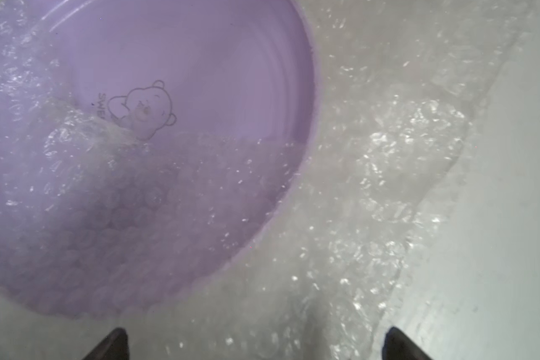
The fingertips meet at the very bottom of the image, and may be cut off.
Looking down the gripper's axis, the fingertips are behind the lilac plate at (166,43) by 13.5 cm.
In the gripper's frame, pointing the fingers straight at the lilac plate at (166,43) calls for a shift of 5.5 cm left and 7.9 cm up.
